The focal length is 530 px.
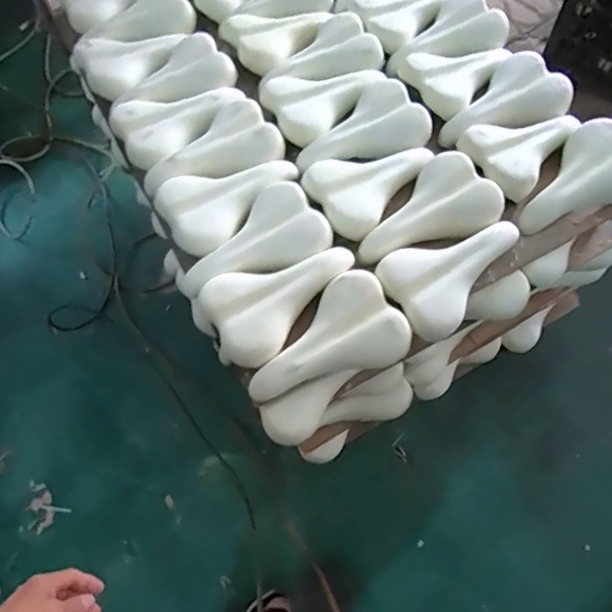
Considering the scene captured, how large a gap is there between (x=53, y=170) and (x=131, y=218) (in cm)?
34.1

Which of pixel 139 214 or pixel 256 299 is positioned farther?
pixel 139 214

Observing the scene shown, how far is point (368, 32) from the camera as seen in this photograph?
1.127m

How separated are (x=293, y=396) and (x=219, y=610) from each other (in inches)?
28.61

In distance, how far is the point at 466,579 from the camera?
48.54 inches

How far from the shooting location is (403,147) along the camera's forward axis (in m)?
1.003

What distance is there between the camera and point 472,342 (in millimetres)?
1134

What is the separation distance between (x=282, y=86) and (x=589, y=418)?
47.26 inches

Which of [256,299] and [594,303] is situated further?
[594,303]

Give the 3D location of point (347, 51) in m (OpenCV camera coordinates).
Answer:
(0.086, -0.522, 1.081)

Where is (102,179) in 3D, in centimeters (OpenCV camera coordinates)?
(-67.7, -42.2, 175.4)

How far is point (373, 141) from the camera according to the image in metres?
1.000

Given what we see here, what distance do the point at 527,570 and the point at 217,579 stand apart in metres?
0.720

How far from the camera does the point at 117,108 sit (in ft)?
3.290

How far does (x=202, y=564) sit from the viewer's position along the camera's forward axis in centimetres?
128.9

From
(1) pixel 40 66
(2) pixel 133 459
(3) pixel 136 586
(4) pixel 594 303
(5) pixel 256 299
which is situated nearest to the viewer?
(5) pixel 256 299

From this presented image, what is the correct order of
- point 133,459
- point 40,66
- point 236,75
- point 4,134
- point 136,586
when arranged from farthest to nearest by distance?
1. point 40,66
2. point 4,134
3. point 133,459
4. point 136,586
5. point 236,75

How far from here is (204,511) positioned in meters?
1.344

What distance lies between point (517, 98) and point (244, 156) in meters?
0.541

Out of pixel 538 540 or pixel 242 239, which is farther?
pixel 538 540

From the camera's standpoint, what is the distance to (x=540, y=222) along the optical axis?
94.9cm

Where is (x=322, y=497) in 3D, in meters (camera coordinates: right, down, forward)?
(0.043, 0.494, 1.358)

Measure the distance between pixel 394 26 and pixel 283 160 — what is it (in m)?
0.446
